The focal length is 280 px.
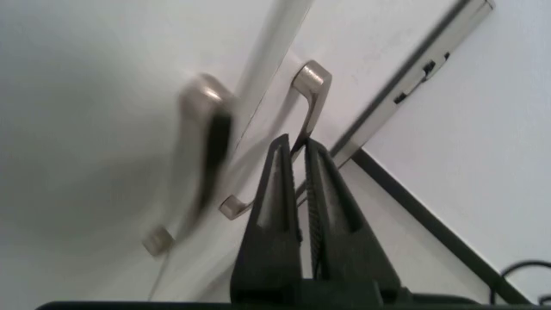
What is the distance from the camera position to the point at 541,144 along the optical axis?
2.052 feet

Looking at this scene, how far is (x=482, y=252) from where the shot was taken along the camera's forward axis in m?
0.805
